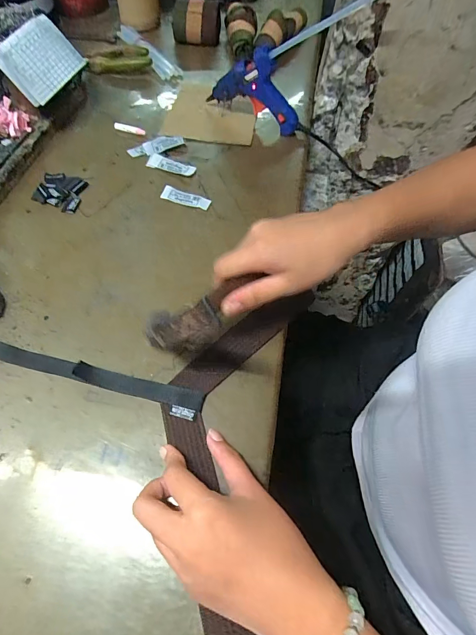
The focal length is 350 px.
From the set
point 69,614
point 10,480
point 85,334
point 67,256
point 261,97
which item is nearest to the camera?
point 69,614

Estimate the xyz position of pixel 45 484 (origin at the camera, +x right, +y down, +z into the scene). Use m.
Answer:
(-0.154, 0.133, 0.268)

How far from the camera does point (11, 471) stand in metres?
0.270

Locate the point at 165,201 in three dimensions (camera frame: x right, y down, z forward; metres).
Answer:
(-0.093, -0.147, 0.434)

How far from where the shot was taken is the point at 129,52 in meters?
0.580

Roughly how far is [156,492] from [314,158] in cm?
54.7

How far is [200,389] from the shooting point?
313 mm

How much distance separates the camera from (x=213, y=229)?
0.418 metres

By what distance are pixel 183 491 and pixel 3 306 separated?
10.57 inches

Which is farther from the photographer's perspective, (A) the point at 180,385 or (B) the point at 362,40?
(B) the point at 362,40

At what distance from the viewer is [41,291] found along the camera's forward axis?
356 millimetres

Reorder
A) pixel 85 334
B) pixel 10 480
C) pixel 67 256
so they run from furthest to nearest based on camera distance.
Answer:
pixel 67 256, pixel 85 334, pixel 10 480

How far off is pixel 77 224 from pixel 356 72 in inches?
15.45

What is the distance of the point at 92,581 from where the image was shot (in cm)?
23.8

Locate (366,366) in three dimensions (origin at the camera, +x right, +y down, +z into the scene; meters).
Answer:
(0.165, 0.063, 0.472)

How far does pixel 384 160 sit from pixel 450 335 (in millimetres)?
371

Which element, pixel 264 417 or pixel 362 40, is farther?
pixel 362 40

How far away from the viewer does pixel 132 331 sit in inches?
13.41

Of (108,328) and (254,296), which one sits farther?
(108,328)

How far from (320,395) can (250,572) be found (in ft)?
0.887

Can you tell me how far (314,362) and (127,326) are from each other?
26.4 cm

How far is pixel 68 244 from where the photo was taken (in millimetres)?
389

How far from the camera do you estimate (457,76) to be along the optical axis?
419mm
